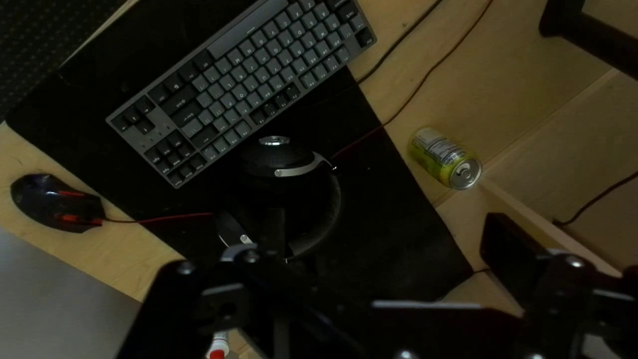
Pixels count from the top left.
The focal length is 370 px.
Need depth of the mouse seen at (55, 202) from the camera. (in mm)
502 mm
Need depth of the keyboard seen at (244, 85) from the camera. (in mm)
487 mm
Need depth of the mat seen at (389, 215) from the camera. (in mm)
704 mm
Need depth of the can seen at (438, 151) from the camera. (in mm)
557 mm
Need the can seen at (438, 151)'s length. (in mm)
127 mm
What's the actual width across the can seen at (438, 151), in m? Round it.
0.06 m
